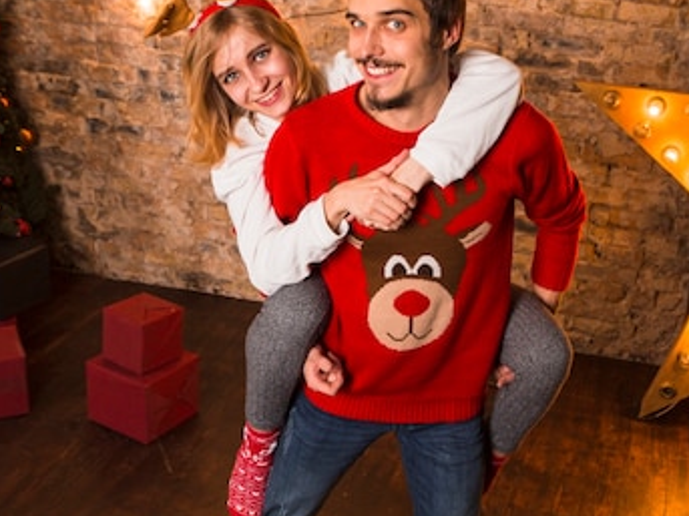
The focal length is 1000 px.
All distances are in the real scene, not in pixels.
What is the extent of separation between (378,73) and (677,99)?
1.72 m

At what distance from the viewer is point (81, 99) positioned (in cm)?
465

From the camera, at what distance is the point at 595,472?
11.4ft

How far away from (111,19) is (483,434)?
293 cm

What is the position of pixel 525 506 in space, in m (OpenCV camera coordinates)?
(0.59, 0.81, 3.28)

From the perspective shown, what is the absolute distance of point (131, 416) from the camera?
3.56 meters

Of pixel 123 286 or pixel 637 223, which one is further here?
pixel 123 286

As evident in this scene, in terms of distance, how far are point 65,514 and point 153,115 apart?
199 centimetres

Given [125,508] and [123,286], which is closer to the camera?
[125,508]

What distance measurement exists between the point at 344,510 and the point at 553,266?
1.32 meters

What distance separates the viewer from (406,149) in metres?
1.98

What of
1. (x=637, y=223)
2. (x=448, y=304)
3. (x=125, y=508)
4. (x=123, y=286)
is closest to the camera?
(x=448, y=304)

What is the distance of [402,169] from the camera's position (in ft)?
6.21

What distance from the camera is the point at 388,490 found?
3329 millimetres

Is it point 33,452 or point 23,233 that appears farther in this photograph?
point 23,233

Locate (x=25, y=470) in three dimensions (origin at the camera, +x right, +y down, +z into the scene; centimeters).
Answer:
(-104, 70, 340)

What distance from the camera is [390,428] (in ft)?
7.29

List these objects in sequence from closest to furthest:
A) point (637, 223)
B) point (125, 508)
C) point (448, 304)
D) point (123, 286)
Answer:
1. point (448, 304)
2. point (125, 508)
3. point (637, 223)
4. point (123, 286)

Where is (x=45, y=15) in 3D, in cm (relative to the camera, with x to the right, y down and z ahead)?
(-133, -108, 454)

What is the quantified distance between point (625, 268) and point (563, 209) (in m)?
2.06

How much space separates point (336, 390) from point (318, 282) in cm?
23

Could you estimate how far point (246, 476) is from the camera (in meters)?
2.32

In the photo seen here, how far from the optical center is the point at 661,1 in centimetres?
372
